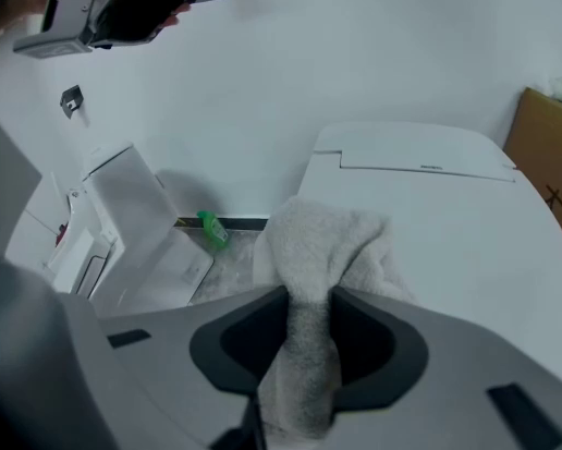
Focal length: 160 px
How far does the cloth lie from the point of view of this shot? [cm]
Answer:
10.8
